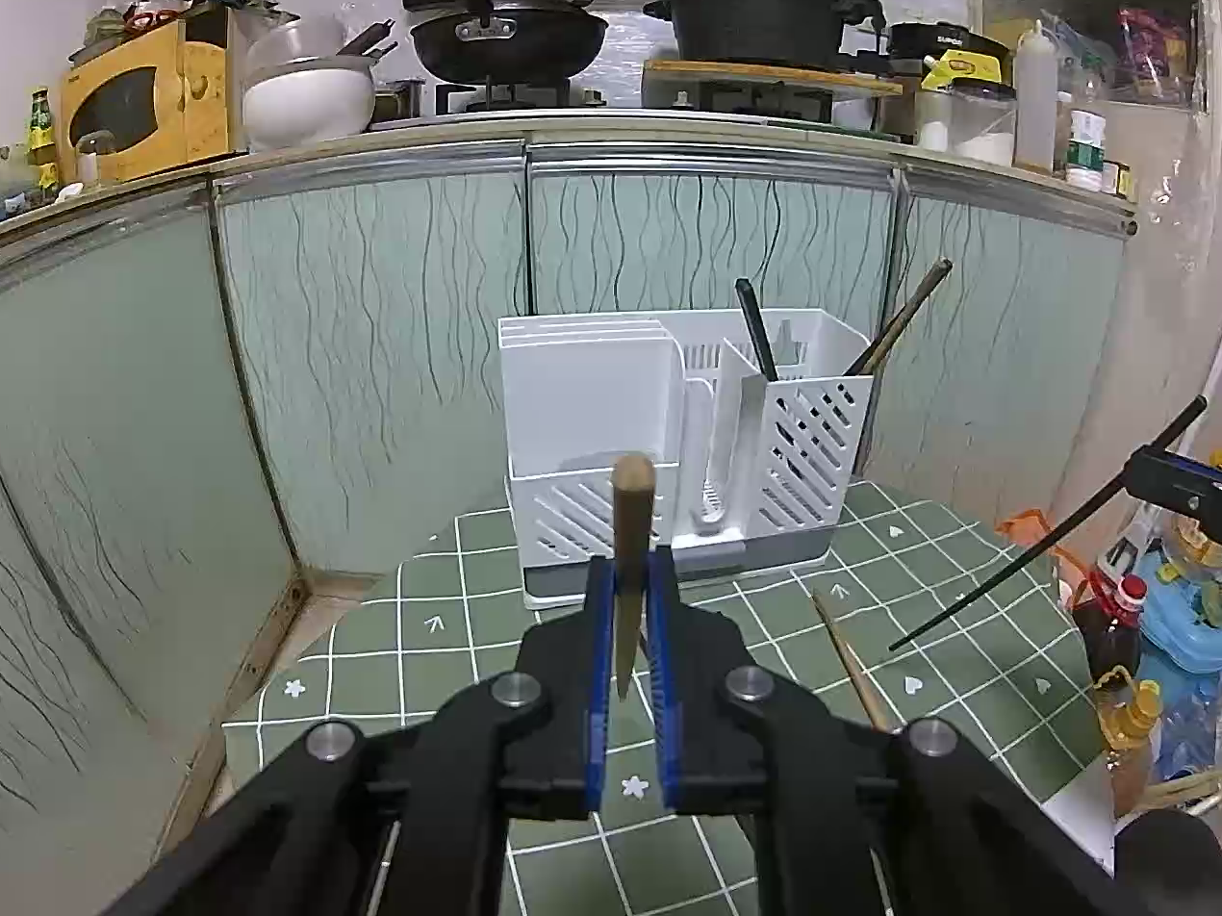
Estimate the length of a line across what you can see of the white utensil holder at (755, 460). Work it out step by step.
Physical size ~ 23.8 cm
Edges: (508, 463), (858, 445)
Size in the image = sqrt((858 - 508)**2 + (463 - 445)**2) = 350 px
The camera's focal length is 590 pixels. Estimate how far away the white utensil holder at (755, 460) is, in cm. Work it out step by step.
Depth = focal length * physical size / size in the image = 590 * 23.8 / 350 = 40.1 cm
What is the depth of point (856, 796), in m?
0.060
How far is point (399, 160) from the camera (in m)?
0.617
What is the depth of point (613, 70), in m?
1.057
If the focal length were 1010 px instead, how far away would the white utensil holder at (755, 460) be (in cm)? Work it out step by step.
Depth = focal length * physical size / size in the image = 1010 * 23.8 / 350 = 68.7 cm
